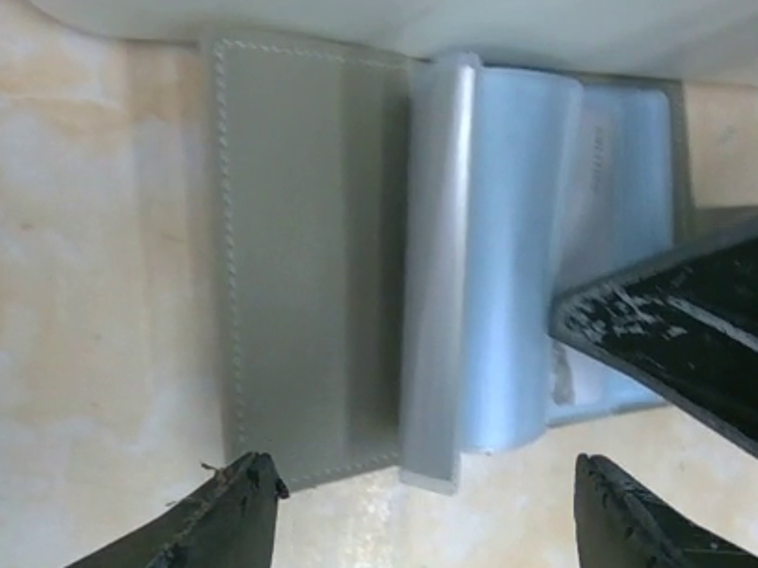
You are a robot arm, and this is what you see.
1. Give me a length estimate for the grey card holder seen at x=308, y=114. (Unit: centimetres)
10.5cm
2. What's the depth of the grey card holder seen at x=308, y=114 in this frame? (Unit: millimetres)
184mm
